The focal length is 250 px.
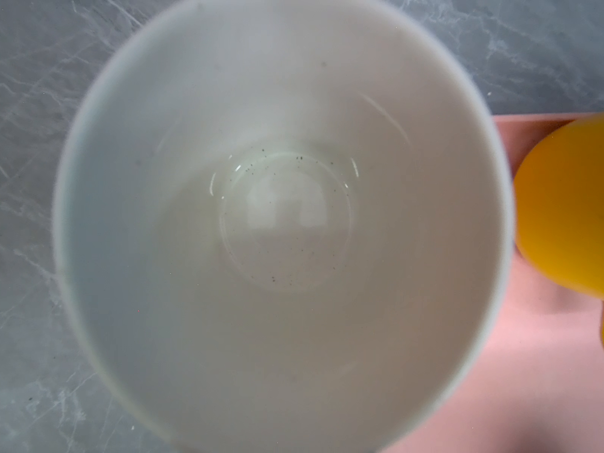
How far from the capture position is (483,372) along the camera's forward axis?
14.9 centimetres

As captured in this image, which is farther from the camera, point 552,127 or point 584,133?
point 552,127

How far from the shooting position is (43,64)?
4.92 inches

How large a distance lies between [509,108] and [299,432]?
17.6 centimetres

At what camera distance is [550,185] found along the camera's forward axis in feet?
0.371

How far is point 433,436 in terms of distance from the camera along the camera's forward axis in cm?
14.9

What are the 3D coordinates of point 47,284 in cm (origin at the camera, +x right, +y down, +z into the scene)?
(-13.7, 2.9, 13.3)

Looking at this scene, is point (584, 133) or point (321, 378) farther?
point (584, 133)

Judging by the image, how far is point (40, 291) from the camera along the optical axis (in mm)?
133

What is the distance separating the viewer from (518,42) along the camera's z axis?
140 millimetres

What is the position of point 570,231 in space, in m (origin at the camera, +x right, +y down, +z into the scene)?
(0.106, 0.002, 0.104)

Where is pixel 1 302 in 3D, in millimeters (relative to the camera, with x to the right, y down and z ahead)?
(-162, 39, 132)

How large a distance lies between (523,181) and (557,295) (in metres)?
0.071

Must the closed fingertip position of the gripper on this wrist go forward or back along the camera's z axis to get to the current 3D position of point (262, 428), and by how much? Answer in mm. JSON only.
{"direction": "back", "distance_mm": 38}

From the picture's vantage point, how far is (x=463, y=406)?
14.9 centimetres

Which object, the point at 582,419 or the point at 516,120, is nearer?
the point at 516,120

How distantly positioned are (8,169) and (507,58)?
0.891 ft

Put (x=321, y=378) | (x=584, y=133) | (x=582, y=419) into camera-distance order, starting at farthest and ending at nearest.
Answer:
1. (x=582, y=419)
2. (x=584, y=133)
3. (x=321, y=378)

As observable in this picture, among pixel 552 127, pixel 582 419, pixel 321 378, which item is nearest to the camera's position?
pixel 321 378

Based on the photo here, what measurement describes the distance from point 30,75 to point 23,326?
0.408 ft

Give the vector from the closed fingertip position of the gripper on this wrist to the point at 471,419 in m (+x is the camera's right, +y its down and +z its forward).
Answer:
(0.100, 0.054, 0.055)

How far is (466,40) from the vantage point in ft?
0.452

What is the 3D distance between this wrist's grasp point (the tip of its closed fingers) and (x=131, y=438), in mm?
122

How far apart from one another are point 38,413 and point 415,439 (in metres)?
0.211

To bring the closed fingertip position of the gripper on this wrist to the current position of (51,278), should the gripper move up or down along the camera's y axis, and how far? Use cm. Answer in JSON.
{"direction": "up", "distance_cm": 2.3}

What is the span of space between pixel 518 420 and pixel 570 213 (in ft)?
0.394

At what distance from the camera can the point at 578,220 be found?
3.98 inches
